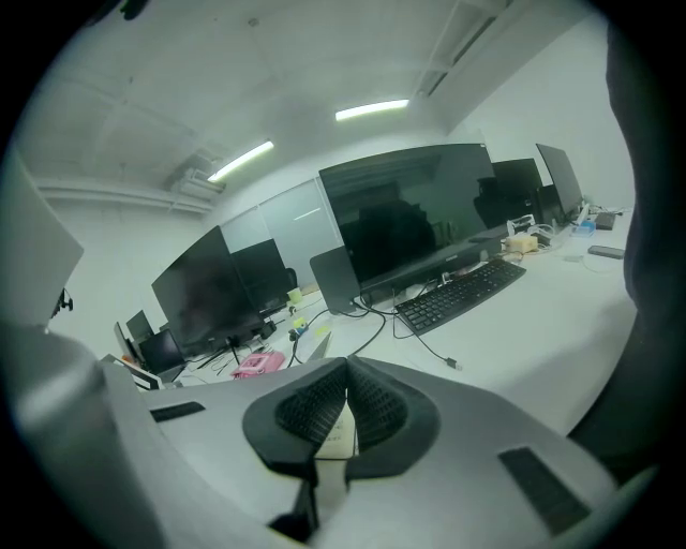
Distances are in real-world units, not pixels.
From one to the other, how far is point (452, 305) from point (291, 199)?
10.860 ft

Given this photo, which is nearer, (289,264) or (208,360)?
(208,360)

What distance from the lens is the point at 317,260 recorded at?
59.5 cm

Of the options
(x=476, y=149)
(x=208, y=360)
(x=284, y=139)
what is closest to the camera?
(x=476, y=149)

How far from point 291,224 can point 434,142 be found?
364.6cm

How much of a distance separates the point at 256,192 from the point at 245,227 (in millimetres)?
765

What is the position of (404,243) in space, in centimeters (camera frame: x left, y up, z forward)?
(-17.3, 9.3, 45.6)

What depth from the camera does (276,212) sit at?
299.0 centimetres

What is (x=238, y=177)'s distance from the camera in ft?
9.20

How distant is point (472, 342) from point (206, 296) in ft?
2.71

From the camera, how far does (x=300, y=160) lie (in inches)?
110.57

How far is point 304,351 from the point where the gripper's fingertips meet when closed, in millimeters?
428

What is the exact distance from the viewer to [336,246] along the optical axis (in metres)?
3.15

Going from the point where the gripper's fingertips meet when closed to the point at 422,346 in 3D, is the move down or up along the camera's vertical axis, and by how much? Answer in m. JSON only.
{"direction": "down", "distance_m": 0.104}

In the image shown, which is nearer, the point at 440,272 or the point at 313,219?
the point at 440,272

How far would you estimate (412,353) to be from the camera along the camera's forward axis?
1.048 feet

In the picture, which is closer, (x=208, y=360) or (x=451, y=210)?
(x=451, y=210)

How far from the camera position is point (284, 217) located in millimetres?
3012

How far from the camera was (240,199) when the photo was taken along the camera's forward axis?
2.90m

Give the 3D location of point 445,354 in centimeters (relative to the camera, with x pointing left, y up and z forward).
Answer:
(-19.8, -15.6, 27.5)

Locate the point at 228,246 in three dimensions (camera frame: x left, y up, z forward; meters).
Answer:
(2.519, 0.644, 3.063)

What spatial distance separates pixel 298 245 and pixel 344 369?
3.23m

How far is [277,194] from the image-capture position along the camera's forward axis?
291.8 centimetres

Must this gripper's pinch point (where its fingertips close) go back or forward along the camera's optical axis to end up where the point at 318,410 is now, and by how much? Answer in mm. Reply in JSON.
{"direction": "back", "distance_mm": 33}

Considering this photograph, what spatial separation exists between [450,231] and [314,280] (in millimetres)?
2981

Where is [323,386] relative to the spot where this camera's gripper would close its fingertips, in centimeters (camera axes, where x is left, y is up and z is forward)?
(0.5, -0.7, -2.9)

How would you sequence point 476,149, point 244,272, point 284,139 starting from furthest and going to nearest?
point 284,139, point 244,272, point 476,149
